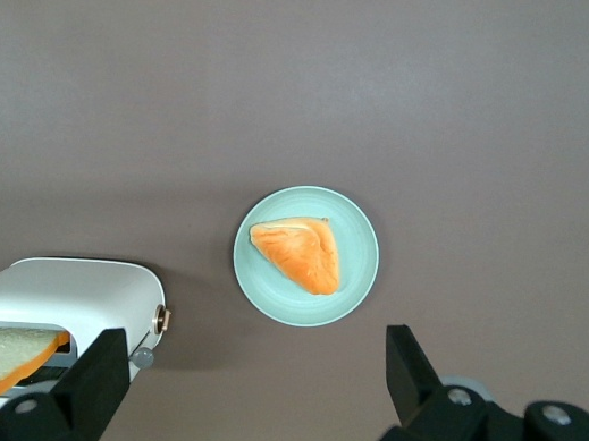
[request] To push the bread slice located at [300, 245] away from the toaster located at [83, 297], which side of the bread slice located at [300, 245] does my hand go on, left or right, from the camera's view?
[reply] left
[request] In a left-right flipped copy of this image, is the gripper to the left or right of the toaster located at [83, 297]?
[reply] left
